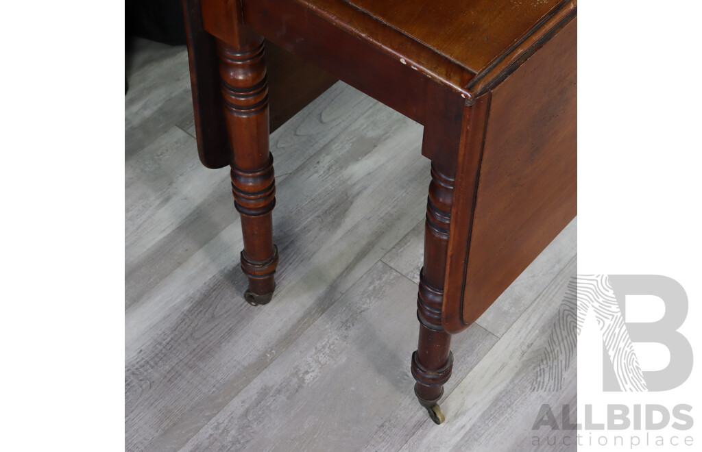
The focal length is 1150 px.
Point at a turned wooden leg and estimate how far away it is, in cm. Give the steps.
Position in the image: (251, 160)
Edge pixels: (240, 36), (264, 303)
Size in the image = √((264 - 240)² + (303 - 36)²) = 268 px
True size ≈ 50.0 cm
Depth = focal length · true size / size in the image = 1150 · 50.0 / 268 = 214.6 cm
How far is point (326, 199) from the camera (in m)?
2.631
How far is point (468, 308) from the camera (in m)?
1.925
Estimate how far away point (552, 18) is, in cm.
168.4
